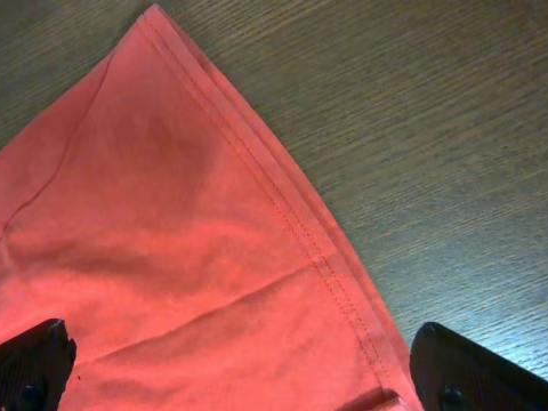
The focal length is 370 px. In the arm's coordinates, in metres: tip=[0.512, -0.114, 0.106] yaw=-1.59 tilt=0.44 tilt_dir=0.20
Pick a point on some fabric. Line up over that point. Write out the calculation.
Fabric: pixel (142, 226)
Going straight down, the gripper lands at: (262, 267)
Error right in the image: about -0.067 m
Error up in the image: about 0.021 m
Image right, in the arm's axes = (cos(yaw), sin(yaw)) = (cos(-1.59), sin(-1.59)) = (-0.019, -1.000)
Image up, in the arm's axes = (-sin(yaw), cos(yaw)) = (1.000, -0.019)
Move = error right * image right + error up * image up = -0.067 * (-0.019, -1.000) + 0.021 * (1.000, -0.019) = (0.022, 0.067) m
New position = tip + move = (0.512, -0.114) + (0.022, 0.067) = (0.534, -0.047) m
Distance to move = sqrt(0.022^2 + 0.067^2) = 0.071 m
Lined up already (within 0.02 m)? 0.071 >= 0.02, so no
